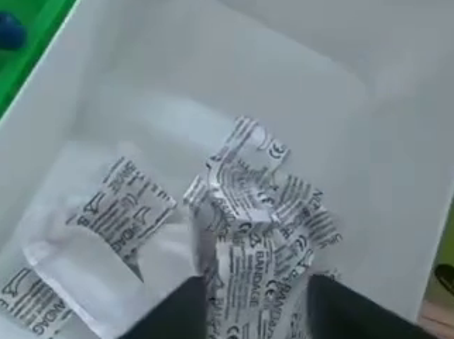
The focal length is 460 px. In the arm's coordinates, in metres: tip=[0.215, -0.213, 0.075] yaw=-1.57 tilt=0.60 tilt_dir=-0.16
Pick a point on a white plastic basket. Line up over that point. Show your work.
White plastic basket: pixel (310, 47)
Going straight down, the gripper lands at: (227, 301)
Error right in the image ≈ 0.043 m
Error up in the image ≈ 0.123 m
Image right, in the arm's axes = (cos(yaw), sin(yaw)) = (cos(-1.57), sin(-1.57)) = (0.001, -1.000)
Image up, in the arm's axes = (-sin(yaw), cos(yaw)) = (1.000, 0.001)
Move = error right × image right + error up × image up = 0.043 × (0.001, -1.000) + 0.123 × (1.000, 0.001) = (0.123, -0.043) m
Target = tip + move = (0.215, -0.213) + (0.123, -0.043) = (0.338, -0.256) m
Distance to move = √(0.123² + (-0.043)²) = 0.130 m
Lined up before the move (within 0.02 m)? 0.130 ≥ 0.02, so no
